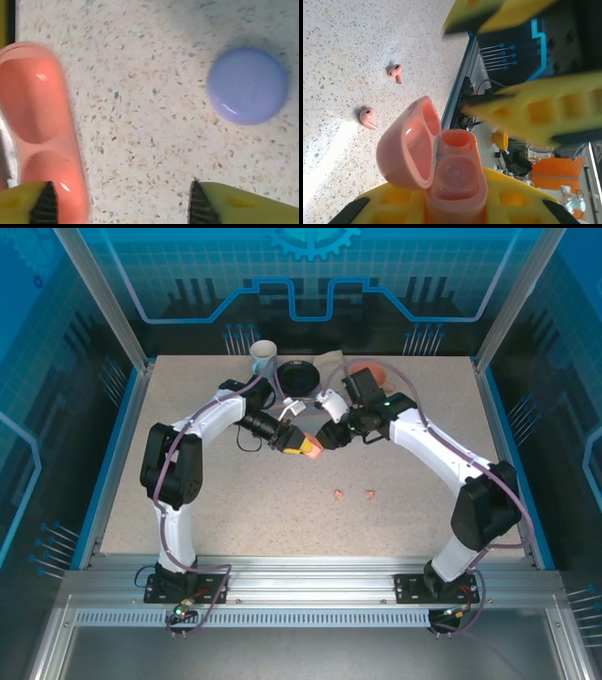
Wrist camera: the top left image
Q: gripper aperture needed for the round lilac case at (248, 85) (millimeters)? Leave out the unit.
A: 49
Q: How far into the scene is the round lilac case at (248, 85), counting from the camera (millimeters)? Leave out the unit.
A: 245
